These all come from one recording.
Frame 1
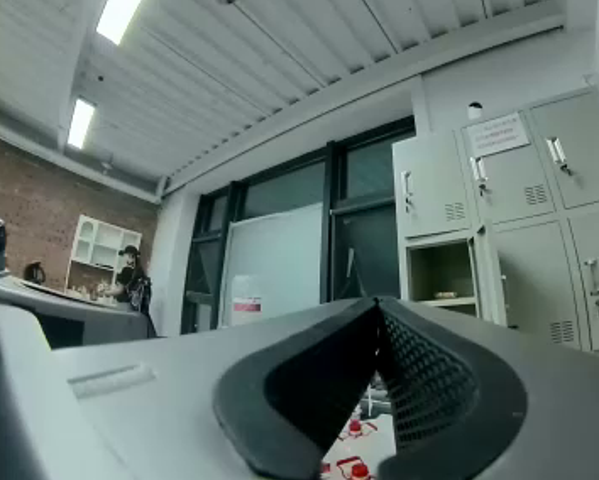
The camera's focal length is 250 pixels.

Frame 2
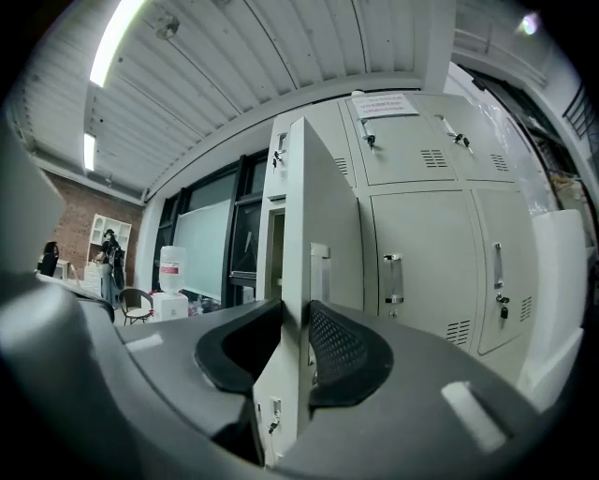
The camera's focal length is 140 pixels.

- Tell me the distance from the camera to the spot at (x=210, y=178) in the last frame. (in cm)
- ~200 cm
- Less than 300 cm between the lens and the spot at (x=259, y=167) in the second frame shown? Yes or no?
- yes
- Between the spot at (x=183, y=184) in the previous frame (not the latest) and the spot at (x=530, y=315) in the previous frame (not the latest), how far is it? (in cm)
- ~438 cm
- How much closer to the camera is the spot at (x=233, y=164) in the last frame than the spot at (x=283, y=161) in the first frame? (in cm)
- 105 cm
